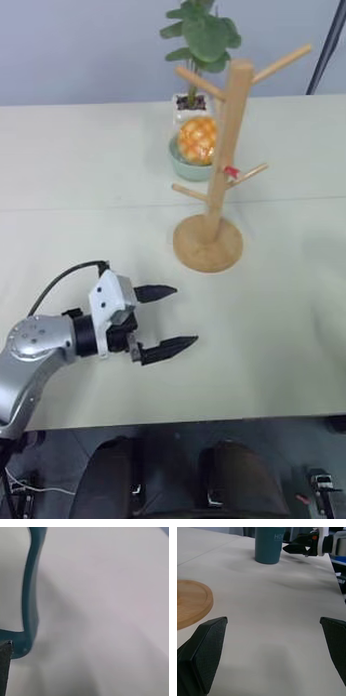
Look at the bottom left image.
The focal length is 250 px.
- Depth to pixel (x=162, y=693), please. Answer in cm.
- 14.7 centimeters
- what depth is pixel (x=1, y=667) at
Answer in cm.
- 8.4 centimeters
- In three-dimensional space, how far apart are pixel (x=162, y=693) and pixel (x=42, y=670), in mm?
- 72 millimeters
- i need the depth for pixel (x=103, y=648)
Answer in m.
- 0.166 meters
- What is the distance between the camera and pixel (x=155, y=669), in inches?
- 6.3 inches
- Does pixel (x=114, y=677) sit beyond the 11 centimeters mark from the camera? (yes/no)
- Yes
